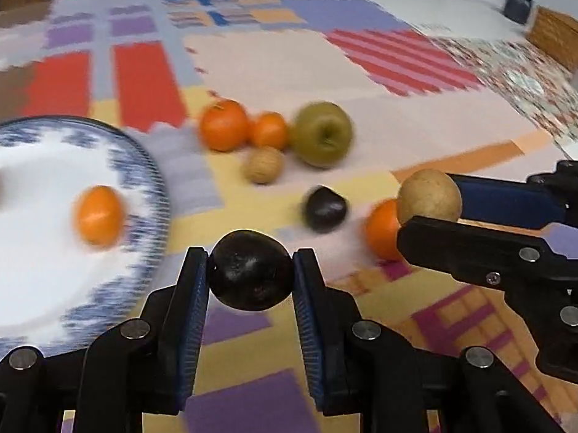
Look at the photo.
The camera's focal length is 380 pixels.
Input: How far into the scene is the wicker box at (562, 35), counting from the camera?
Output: 60.6 cm
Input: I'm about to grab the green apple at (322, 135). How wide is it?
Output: 4.8 cm
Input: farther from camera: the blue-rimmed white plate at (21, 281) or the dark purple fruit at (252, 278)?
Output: The blue-rimmed white plate
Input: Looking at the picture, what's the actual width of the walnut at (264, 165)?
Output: 2.8 cm
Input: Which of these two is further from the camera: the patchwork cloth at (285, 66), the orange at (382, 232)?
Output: The patchwork cloth
